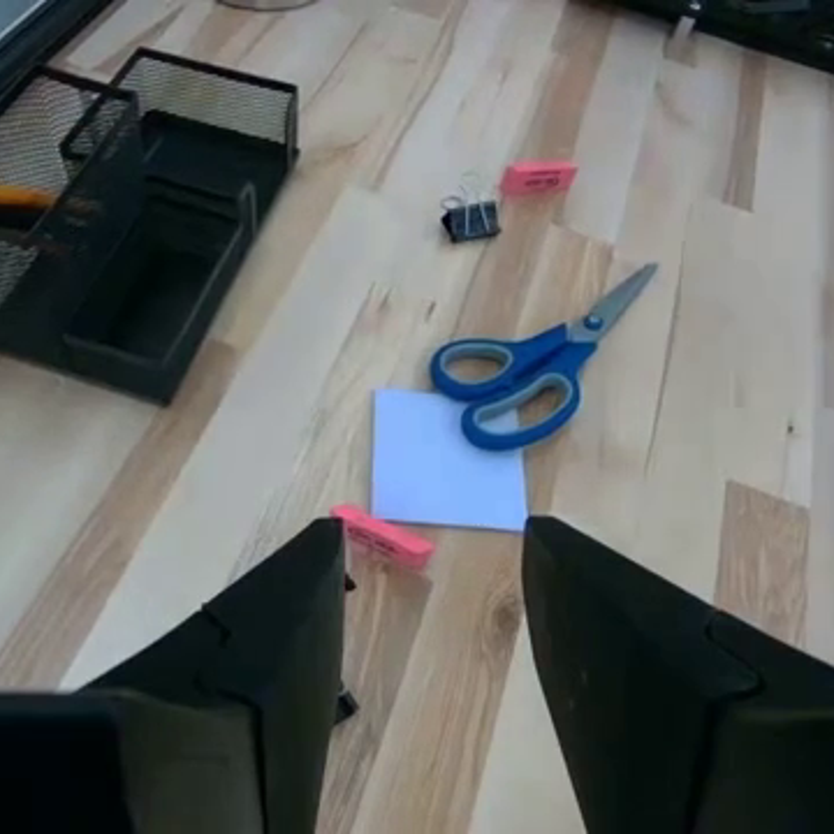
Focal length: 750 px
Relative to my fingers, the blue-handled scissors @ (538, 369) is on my right.
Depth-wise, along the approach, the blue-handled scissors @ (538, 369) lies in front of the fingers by 0.30 m.
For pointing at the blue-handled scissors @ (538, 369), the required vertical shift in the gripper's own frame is down.
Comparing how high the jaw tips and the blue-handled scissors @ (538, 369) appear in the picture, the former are lower.
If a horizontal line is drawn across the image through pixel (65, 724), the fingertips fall above it.
